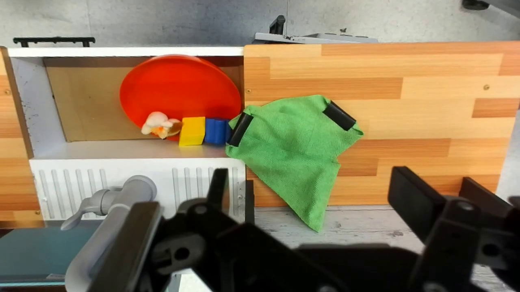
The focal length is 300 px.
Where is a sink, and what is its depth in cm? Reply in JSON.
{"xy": [122, 51], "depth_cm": 47.7}
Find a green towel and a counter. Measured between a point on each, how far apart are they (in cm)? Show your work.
Green towel: pixel (297, 150), depth ≈ 45.6 cm
Counter: pixel (426, 122), depth ≈ 47.9 cm
Difference across the image ≈ 21.6 cm
Depth difference = 47.9 - 45.6 = 2.3 cm
Straight-line distance = √(difference across the image² + depth difference²) = √(21.6² + 2.3²) = 21.7 cm
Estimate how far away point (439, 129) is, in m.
0.484
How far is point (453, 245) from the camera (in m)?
0.087
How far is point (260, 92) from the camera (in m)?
0.456
